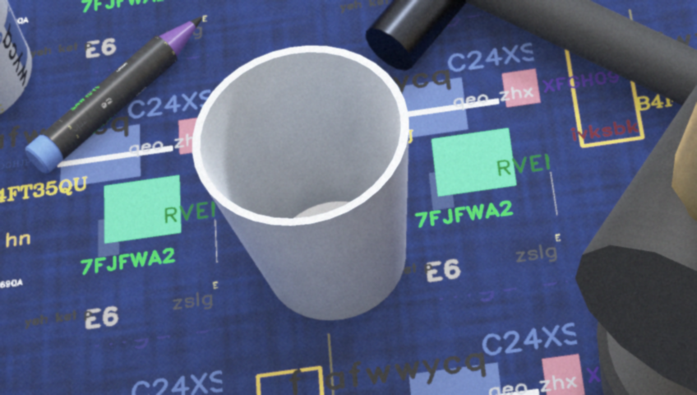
Query: Give the depth of the cup at (x=308, y=165) relative to the camera. Use cm. Leave out the unit.
Result: 91.5
Query: need distance the marker at (x=108, y=98) to the cup at (x=308, y=165)
Use cm. Leave out the unit.
Result: 11.4
Query: Need depth of the marker at (x=108, y=98) from the camera. Use cm. Leave out the unit.
Result: 97.2
Query: Can you tell how far the spot at (x=94, y=95) is from the camera? Use cm. Leave out the unit.
Result: 97.2
Query: Where along the depth axis is the spot at (x=208, y=202), counting from the camera? Use cm. Leave out the unit.
Result: 94.8
Query: What distance is the spot at (x=683, y=83) from the camera at? Use cm. Leave out the unit.
Result: 92.0
Query: How far is the spot at (x=428, y=318) from the spot at (x=142, y=103)? Use cm. Leave out the unit.
Result: 18.4
